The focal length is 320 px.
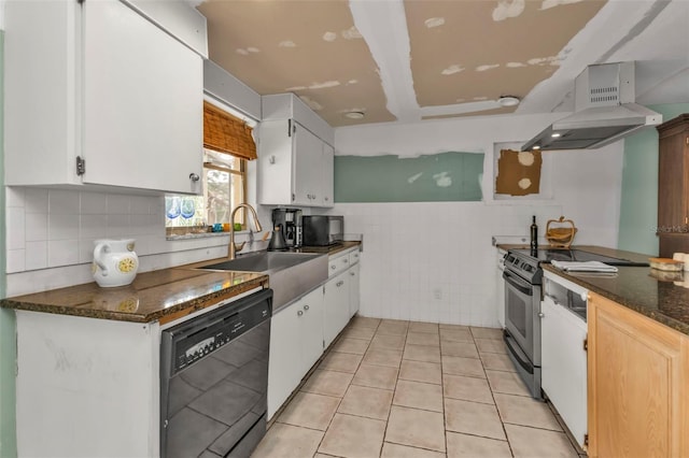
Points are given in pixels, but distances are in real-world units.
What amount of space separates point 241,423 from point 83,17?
1.69 metres

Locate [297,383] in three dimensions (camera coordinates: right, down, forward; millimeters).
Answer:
(-301, 994, 2062)

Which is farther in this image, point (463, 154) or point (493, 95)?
point (463, 154)

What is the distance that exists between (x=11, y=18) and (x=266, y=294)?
1.42m

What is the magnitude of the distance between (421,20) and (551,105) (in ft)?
6.75

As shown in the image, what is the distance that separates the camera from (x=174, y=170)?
58.9 inches

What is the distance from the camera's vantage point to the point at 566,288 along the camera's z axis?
73.8 inches

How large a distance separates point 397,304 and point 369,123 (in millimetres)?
2143

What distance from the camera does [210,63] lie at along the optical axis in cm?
217

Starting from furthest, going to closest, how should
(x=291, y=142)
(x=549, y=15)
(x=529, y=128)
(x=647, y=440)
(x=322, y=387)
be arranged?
(x=529, y=128)
(x=291, y=142)
(x=322, y=387)
(x=549, y=15)
(x=647, y=440)

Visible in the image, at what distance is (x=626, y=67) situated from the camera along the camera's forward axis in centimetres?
220

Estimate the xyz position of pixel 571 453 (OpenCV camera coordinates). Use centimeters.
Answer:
(115, 114, 163)

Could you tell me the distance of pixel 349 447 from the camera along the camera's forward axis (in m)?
1.67

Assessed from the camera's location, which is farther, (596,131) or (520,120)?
(520,120)

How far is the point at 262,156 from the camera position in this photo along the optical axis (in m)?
2.81

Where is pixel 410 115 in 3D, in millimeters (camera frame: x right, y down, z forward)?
(707, -1212, 3422)

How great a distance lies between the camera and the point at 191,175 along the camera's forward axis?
62.8 inches

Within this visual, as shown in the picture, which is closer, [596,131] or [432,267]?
[596,131]

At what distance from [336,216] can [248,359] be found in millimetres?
2311

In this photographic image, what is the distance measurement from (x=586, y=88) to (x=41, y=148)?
309 centimetres

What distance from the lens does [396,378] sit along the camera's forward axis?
2.38 m

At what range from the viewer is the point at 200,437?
118 cm

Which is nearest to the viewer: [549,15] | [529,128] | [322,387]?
[549,15]
